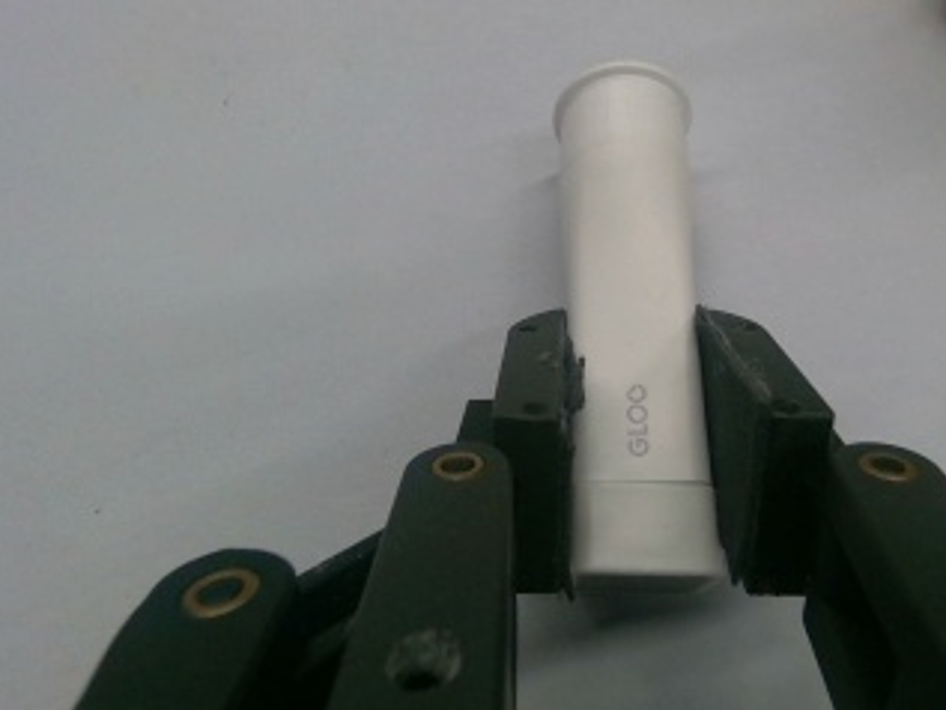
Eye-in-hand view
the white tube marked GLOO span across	0.017 meters
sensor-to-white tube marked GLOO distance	0.087 meters
